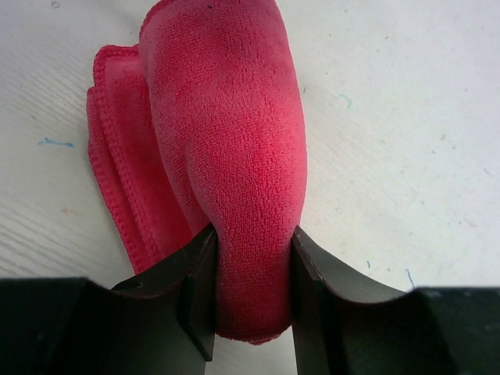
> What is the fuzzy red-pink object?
It is a folded cloth that looks like a small towel.
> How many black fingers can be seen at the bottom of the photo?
Two fingers
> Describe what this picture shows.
A black gripper holds a folded red-pink cloth over a pale surface with a few small bluish marks on it.
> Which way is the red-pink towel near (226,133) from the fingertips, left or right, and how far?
Left 0.4 inches
